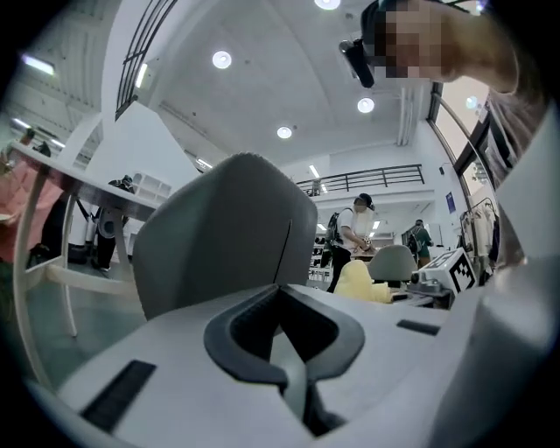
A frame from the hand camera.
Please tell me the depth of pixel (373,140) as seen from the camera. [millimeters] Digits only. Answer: 3981
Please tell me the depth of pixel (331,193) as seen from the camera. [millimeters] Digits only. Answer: 4327
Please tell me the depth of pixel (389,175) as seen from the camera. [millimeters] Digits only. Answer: 3582
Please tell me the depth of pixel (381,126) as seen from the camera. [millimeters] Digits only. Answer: 3798
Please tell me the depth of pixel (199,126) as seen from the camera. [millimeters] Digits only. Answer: 4971
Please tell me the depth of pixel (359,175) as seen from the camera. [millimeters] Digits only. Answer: 4194
